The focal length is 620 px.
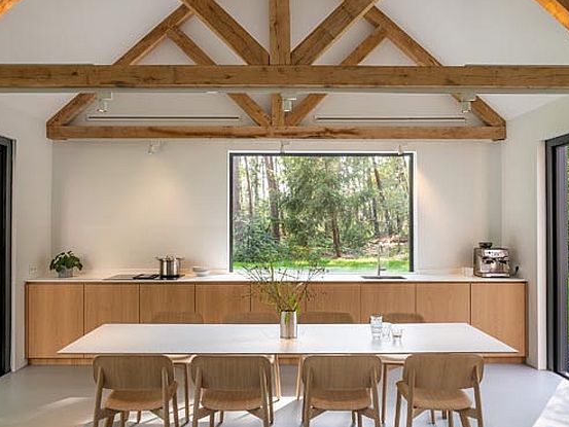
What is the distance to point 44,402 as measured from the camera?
521 centimetres

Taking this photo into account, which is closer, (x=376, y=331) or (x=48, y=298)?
(x=376, y=331)

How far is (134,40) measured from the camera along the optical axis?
6336mm

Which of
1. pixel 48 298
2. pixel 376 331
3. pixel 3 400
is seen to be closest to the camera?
pixel 376 331

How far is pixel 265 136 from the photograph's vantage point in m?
6.88

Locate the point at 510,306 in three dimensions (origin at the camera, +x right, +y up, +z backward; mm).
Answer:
(2360, -958, -6564)

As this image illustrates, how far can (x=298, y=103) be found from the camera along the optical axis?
271 inches

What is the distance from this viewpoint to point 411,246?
24.4ft

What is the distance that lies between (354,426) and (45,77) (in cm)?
334

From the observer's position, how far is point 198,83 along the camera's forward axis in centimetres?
436

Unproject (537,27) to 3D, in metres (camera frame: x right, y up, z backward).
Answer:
(2.07, 1.52, -5.00)

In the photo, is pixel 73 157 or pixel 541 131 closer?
pixel 541 131

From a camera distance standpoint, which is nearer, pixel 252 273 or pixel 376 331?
pixel 376 331

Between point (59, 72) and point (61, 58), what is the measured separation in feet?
4.81

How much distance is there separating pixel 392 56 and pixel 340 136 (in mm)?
1060

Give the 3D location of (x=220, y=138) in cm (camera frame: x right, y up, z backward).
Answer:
(-73, 86, -701)

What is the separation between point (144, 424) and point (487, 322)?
3.70 m

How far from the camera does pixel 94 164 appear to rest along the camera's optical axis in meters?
7.18

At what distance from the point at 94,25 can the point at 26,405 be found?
3339 mm

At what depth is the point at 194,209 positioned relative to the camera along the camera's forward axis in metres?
7.23

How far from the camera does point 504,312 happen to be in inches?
259

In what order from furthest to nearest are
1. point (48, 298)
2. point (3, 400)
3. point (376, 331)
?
point (48, 298)
point (3, 400)
point (376, 331)

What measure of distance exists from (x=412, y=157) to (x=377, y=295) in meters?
1.83
